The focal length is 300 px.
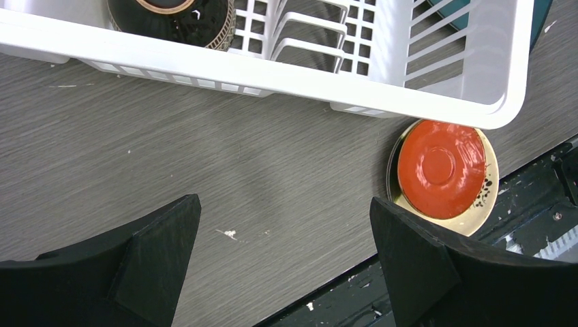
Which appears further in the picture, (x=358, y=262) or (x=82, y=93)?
(x=358, y=262)

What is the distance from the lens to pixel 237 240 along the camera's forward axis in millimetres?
306

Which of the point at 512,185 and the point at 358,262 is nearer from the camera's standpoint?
the point at 358,262

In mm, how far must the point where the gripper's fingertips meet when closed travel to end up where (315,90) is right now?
68

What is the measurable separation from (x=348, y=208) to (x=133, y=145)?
0.766 feet

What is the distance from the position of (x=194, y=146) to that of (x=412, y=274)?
0.247 m

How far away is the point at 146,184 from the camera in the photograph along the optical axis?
11.30 inches

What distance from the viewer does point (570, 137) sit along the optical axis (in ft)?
1.333

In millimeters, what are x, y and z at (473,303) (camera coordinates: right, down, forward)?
(42, 32, 67)

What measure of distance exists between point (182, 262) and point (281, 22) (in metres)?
0.228

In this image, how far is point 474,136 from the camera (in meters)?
0.344

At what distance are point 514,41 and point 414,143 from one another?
140 millimetres

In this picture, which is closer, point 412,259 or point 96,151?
point 412,259

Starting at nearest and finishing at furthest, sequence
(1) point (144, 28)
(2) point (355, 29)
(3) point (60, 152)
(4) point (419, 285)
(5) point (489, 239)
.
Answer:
(4) point (419, 285), (1) point (144, 28), (3) point (60, 152), (2) point (355, 29), (5) point (489, 239)

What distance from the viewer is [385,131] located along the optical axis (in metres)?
0.343

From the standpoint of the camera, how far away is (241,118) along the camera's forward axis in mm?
307

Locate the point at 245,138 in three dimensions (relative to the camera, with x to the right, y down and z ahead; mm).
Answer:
(-46, -27, 308)

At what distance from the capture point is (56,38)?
0.473 feet

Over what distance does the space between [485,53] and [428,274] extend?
208mm

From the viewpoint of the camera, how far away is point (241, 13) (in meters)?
0.294

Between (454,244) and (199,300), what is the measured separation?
11.05 inches

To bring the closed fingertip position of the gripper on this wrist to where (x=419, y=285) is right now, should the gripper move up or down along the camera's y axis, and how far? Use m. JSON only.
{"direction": "down", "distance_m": 0.020}

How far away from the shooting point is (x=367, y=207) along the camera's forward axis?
33.8 cm

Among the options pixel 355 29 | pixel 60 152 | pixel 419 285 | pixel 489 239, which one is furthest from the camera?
pixel 489 239

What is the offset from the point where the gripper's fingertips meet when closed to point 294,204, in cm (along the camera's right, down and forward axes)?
(0.9, 2.5, 17.0)

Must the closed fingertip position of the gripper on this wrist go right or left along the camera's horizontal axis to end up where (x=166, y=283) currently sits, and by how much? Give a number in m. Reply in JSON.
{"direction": "left", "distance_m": 0.042}

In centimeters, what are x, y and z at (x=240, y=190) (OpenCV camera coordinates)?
(-5.1, 2.7, 30.7)
